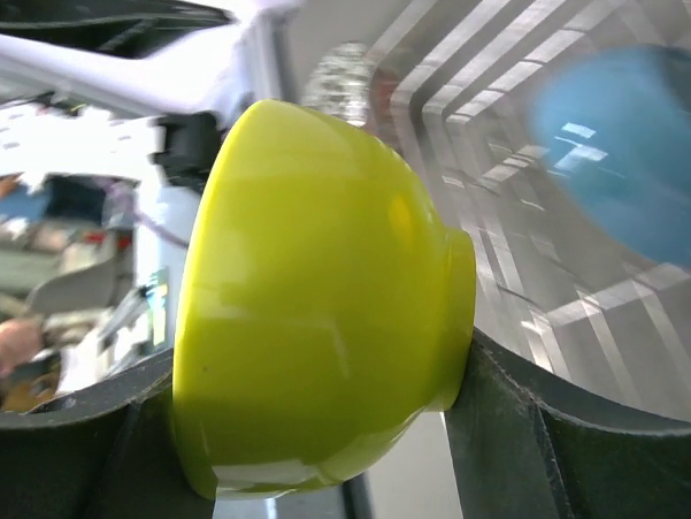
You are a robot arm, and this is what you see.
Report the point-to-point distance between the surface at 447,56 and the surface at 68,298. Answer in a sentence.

My estimate is 274.9 centimetres.

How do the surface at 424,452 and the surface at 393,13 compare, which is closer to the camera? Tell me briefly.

Going with the surface at 424,452.

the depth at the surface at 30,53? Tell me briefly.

69.2 centimetres.

